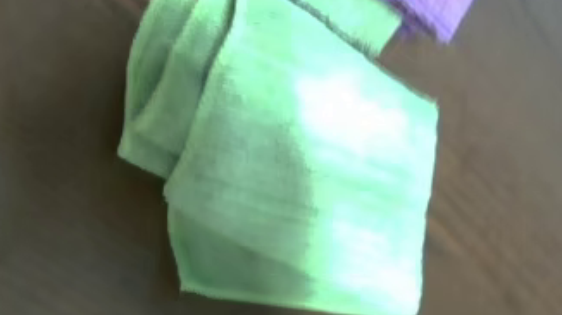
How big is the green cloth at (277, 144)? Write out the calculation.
Real size ≈ 13.4 cm
Edges: (262, 301), (292, 5)
Apparent size = √((292 - 262)² + (301 - 5)²) = 298 px
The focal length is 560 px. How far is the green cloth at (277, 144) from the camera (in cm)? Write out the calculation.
Distance from the camera = focal length · real size / apparent size = 560 · 13.4 / 298 = 25.2 cm
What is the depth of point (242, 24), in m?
0.21
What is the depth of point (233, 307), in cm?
26.3
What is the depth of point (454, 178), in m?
0.36
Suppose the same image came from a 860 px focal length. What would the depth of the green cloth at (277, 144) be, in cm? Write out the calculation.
Distance from the camera = focal length · real size / apparent size = 860 · 13.4 / 298 = 38.7 cm
